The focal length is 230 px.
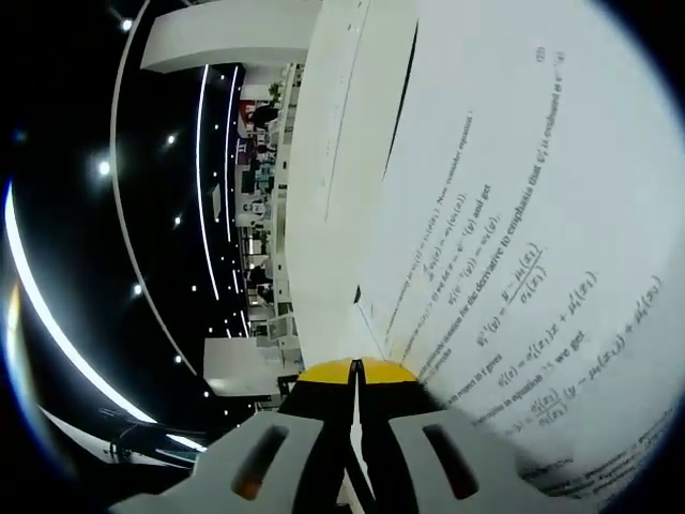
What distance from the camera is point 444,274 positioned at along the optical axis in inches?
2.74

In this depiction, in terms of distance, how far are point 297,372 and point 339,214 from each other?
4207 mm

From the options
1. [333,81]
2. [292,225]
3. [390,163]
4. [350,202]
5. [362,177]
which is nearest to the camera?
[390,163]

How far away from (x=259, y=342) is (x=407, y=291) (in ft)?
12.674

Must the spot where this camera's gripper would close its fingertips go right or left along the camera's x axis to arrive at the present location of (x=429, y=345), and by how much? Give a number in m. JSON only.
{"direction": "right", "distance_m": 0.025}

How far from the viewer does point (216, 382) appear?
11.021 feet

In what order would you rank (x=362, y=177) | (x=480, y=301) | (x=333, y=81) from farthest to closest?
1. (x=333, y=81)
2. (x=362, y=177)
3. (x=480, y=301)

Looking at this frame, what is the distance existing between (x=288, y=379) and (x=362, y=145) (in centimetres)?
451.5

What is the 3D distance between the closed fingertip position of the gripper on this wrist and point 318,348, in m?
0.234

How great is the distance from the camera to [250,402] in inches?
159.50

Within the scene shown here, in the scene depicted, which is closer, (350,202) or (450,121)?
(450,121)

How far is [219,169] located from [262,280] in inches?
138.24

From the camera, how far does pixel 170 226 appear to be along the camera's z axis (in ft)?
10.272

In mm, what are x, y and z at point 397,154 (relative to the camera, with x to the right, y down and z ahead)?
(21, -50, 95)

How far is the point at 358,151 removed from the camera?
0.517 ft

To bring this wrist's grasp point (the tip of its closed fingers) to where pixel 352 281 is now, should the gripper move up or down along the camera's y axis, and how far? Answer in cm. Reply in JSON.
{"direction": "up", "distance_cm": 4.6}

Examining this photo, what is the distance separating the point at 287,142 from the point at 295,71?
2.528 feet

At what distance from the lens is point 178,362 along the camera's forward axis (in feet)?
9.022

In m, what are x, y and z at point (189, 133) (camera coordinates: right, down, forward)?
(-3.331, -2.650, 3.198)

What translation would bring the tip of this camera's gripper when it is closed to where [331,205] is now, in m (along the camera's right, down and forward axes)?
(-0.025, -0.121, 0.106)

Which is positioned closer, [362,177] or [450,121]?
[450,121]

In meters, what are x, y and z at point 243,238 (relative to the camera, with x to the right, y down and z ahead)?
(-2.753, -0.601, 5.282)

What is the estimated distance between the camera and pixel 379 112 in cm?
12.1

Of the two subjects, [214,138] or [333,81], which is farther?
[214,138]

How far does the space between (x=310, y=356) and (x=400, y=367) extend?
1.232 ft

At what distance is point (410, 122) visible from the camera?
0.274ft

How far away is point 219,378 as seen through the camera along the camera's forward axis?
334.4 cm
